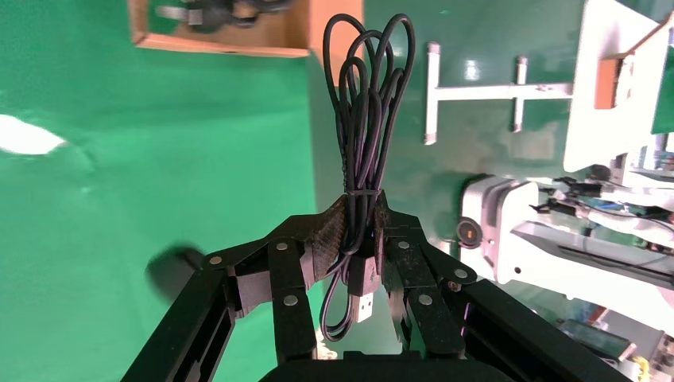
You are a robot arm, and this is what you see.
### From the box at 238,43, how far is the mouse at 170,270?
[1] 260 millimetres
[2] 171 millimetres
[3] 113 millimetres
1

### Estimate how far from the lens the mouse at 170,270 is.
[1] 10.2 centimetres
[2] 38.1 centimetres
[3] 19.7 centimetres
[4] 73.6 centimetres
2

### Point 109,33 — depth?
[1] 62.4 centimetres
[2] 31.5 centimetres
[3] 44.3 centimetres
2

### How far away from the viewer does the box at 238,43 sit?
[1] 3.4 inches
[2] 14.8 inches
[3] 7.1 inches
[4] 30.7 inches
2

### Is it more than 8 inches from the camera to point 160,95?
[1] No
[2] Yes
2

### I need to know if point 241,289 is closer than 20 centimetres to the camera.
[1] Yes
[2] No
1

